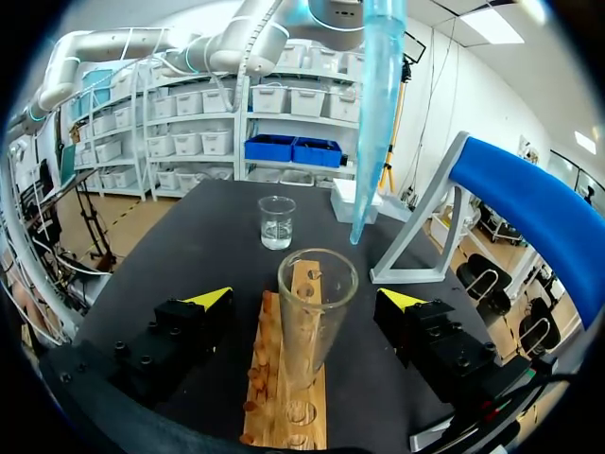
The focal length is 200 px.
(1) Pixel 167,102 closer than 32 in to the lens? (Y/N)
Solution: N
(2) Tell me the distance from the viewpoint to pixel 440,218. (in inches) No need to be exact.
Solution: 72 in
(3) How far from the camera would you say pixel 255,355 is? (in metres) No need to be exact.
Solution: 0.18 m
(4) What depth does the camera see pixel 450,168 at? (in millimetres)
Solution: 208 mm
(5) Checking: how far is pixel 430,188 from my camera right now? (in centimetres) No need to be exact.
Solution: 24 cm
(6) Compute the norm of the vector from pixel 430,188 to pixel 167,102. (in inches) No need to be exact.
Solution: 89 in
